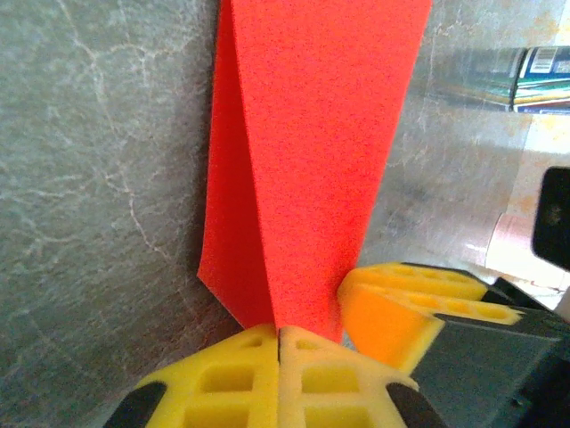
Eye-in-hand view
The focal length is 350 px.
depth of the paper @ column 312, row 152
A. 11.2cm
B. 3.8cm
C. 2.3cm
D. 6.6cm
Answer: A. 11.2cm
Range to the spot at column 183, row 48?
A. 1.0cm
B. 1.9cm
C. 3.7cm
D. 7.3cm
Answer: D. 7.3cm
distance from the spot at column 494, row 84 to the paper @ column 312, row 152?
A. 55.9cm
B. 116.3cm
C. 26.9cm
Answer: C. 26.9cm
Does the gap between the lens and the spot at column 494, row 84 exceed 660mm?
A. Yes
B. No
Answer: B. No
